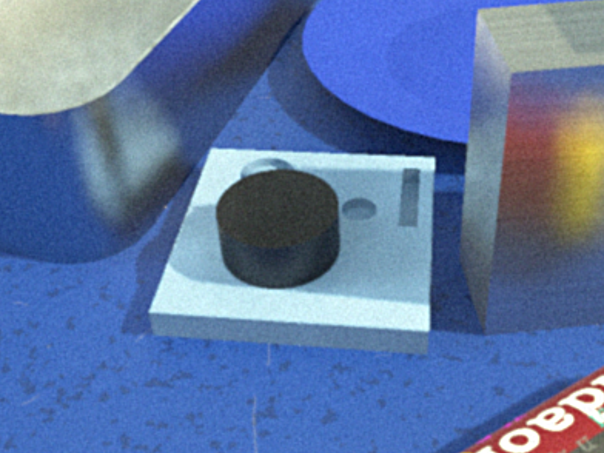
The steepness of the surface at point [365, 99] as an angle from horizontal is 20 deg.
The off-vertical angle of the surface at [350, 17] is 70 deg.
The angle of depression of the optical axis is 41 deg.
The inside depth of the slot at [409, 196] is 9 mm.
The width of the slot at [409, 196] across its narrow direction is 8 mm.
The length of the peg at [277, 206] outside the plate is 22 mm.
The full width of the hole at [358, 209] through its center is 15 mm.
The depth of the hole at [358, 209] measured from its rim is 6 mm.
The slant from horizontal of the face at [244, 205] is 0 deg.
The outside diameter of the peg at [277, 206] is 49 mm.
